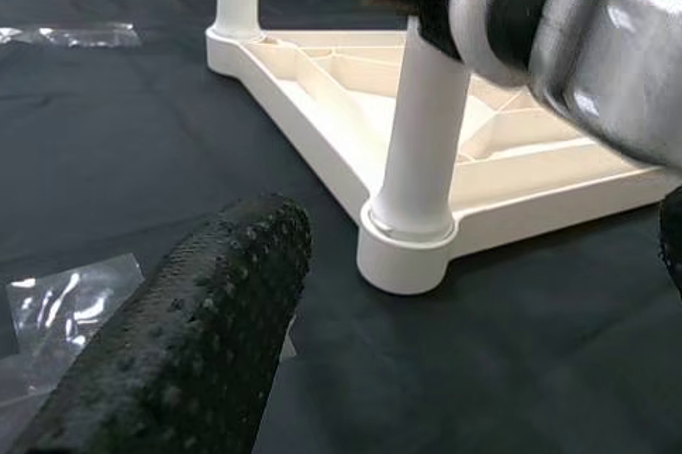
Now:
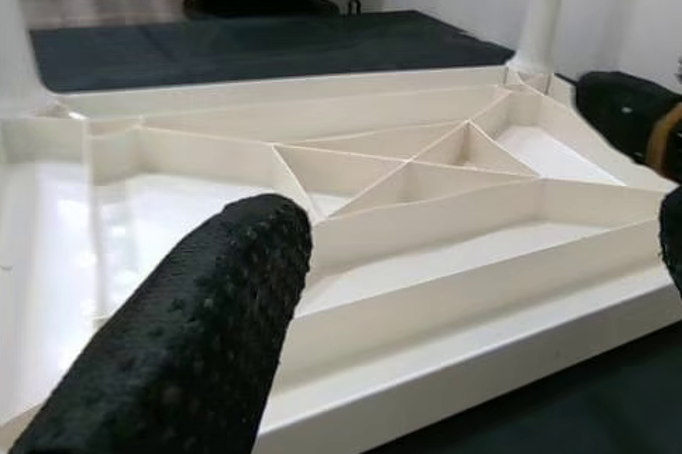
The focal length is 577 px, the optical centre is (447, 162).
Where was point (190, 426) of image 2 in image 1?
on the gripper
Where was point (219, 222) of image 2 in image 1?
on the gripper
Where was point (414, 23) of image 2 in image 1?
hidden
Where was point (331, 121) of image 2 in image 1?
hidden
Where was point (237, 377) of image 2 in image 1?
on the gripper
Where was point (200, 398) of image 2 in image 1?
on the gripper
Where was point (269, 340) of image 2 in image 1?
on the gripper
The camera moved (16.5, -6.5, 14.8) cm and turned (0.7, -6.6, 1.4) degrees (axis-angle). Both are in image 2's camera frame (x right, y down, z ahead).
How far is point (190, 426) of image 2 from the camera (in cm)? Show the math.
Match in image 1: it moves with the camera, so can't triangulate
Depth ≈ 6.0 cm
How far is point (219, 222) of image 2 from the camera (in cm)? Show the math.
Match in image 1: it moves with the camera, so can't triangulate
Depth ≈ 8.3 cm
